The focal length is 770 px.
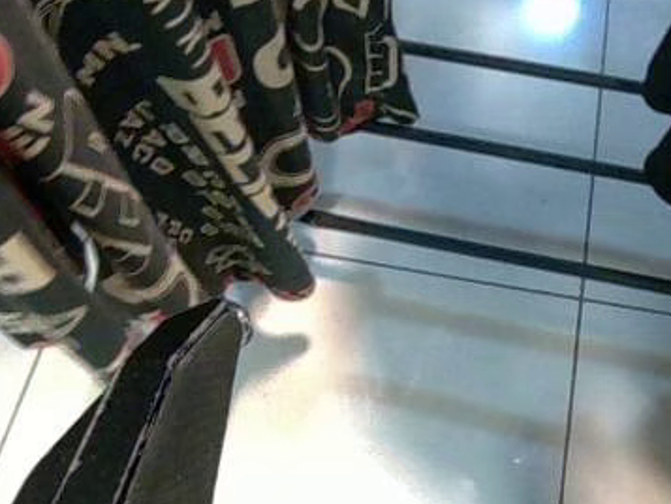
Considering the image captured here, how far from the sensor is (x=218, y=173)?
44.9 cm

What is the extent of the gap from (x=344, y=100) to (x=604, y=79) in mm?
363

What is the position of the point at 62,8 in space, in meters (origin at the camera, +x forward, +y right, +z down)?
(0.324, -0.111, -0.100)

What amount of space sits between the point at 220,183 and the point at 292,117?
0.10 metres

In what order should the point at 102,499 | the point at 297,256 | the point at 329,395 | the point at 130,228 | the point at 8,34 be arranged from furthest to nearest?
the point at 329,395 → the point at 297,256 → the point at 130,228 → the point at 8,34 → the point at 102,499

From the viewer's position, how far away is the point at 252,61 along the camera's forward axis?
0.46 meters

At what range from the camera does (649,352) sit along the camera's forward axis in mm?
761

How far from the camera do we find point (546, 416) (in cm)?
75.2

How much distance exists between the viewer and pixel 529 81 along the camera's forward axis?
88.2 centimetres

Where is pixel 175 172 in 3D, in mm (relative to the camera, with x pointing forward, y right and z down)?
(457, -92, -47)

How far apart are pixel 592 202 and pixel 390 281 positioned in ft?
0.79

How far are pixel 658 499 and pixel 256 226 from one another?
0.48 meters

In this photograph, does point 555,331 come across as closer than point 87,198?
No

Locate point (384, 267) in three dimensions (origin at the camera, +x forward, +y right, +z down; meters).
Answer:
(0.832, 0.054, 0.017)

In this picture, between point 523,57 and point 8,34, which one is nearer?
point 8,34

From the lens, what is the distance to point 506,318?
79.3 cm

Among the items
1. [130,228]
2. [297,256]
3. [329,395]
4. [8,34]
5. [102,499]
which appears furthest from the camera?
[329,395]

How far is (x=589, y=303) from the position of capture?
2.579 ft

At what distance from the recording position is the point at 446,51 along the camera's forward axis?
0.90 metres

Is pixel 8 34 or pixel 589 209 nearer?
pixel 8 34

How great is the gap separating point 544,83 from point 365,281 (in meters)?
0.32

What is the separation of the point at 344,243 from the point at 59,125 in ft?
1.85

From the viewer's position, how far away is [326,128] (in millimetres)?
671
